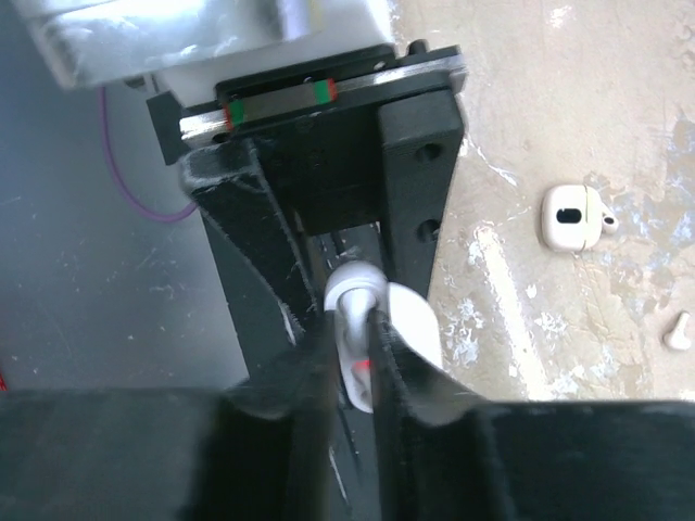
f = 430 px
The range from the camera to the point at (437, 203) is 13.2 centimetres.
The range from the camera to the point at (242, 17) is 6.1 centimetres.
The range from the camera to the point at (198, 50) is 6.2 centimetres.
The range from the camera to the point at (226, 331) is 38.7 centimetres.
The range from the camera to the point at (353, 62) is 11.2 centimetres.
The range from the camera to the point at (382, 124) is 10.8 centimetres.
